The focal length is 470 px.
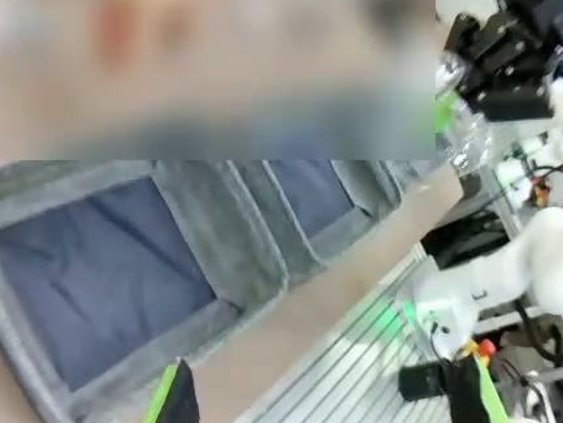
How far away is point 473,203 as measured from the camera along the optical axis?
200.5cm

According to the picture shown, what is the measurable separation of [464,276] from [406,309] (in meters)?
0.153

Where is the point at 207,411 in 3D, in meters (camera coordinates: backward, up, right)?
(-0.464, -0.211, -0.080)

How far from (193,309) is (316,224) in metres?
0.264

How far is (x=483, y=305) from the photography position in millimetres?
977

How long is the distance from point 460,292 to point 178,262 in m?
0.714

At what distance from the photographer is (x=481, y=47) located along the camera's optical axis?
1.095 feet

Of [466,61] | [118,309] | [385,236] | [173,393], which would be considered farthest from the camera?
[385,236]

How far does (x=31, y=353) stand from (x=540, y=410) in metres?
1.308

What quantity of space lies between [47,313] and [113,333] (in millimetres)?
69

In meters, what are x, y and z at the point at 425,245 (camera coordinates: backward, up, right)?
(-2.337, -0.167, 0.739)

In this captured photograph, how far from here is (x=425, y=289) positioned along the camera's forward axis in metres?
1.056

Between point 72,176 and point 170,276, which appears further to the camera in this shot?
point 170,276

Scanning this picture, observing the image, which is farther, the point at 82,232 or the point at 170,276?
the point at 170,276

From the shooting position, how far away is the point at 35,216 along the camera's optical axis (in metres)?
0.412

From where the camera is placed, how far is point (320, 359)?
79.9 centimetres

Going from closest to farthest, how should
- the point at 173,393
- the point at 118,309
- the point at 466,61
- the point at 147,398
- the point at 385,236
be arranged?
the point at 173,393 → the point at 466,61 → the point at 147,398 → the point at 118,309 → the point at 385,236

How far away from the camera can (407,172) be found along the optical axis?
0.841m

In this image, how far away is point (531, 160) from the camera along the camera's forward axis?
195.3 centimetres

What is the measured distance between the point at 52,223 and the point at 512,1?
44.2 centimetres

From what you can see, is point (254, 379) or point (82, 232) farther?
point (254, 379)

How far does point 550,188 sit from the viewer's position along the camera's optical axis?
99.81 inches

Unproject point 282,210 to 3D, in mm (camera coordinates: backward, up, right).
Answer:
(-550, 2, 1)
